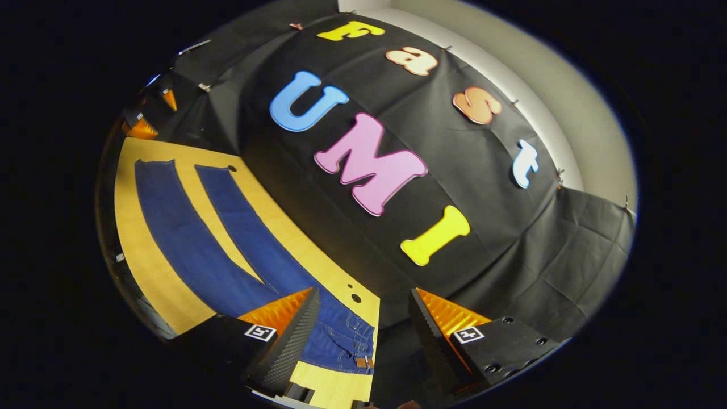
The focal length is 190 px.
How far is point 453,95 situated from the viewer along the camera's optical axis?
54.1cm

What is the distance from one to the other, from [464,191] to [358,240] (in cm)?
46.6

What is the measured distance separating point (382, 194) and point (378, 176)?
73 mm

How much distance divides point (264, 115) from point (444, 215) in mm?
932

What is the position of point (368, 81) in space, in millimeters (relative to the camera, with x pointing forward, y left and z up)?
(566, -16, 590)

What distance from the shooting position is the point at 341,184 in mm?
666

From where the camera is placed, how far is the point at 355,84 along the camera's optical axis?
1.882 ft

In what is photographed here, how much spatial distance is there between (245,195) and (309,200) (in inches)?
11.09

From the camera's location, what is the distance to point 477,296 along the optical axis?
61.9 cm

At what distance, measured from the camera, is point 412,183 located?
621 millimetres

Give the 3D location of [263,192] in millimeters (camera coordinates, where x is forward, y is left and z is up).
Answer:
(780, 489, 92)

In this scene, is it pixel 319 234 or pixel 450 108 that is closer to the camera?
pixel 450 108

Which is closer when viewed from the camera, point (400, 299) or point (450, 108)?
point (450, 108)

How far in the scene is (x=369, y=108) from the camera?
0.591 metres

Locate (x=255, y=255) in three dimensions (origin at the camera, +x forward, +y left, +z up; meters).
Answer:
(0.436, 0.311, -0.150)

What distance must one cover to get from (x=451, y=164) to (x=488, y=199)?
0.736 feet

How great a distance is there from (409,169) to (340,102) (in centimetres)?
40.8

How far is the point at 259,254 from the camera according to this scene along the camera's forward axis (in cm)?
45.3

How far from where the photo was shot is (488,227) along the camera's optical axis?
61.6 centimetres

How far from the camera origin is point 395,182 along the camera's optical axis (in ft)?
2.062
